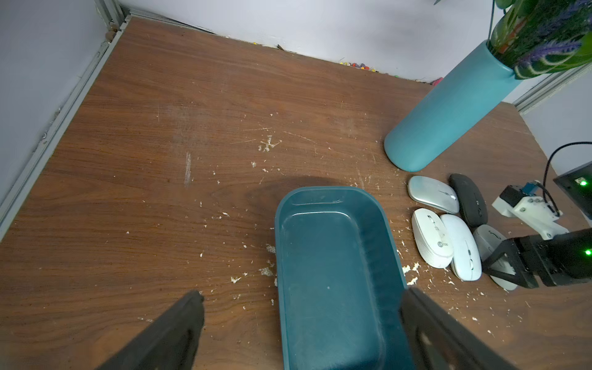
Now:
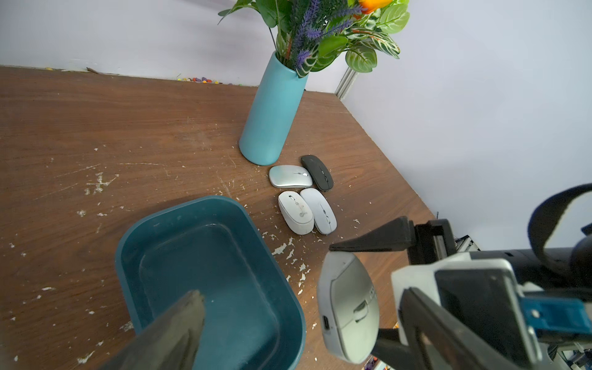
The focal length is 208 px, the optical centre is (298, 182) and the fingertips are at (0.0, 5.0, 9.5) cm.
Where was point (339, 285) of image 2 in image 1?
out of view
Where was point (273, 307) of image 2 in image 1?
[383, 329]
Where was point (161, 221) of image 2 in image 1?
[309, 195]
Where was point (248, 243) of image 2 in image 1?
[376, 249]
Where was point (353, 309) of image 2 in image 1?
out of view
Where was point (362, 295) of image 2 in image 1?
out of view
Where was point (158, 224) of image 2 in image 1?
[306, 196]
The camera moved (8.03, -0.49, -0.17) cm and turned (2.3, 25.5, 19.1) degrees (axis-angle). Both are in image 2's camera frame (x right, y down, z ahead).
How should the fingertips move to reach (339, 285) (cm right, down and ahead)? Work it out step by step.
Match in image 1: out of view, so can't triangulate
Estimated depth ≈ 14.0 cm
Right of the camera ≈ 2.8 cm
Down from the camera ≈ 6.5 cm
Offset = (right, down, depth) - fingertips = (2.8, 6.5, 14.0) - (0.0, 5.0, 9.5) = (2.8, 1.5, 4.5) cm
Between the fingers? no
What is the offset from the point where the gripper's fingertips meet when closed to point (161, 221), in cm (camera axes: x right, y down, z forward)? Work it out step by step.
Match in image 1: (309, 195)
Lens distortion: small
Corrected for the turn = (309, 195) rotated by (-2.3, -25.5, -19.1) degrees = (219, 216)
Parallax in x = 219 - 161 = 58 px
Pixels from centre = 219 - 298 = -79 px
Depth = (focal length · move right - pixels from centre · move ahead) / parallax = (208 · 8.03 - (-79) · (-0.17)) / 58 = (1670.24 - 13.43) / 58 = 1656.81 / 58 = 28.6 cm
Right of the camera ≈ -18.9 cm
Down from the camera ≈ 5.0 cm
Offset = (right, down, depth) - fingertips = (-18.9, 5.0, 28.6) - (0.0, 5.0, 9.5) = (-18.9, 0.0, 19.1) cm
Between the fingers? no
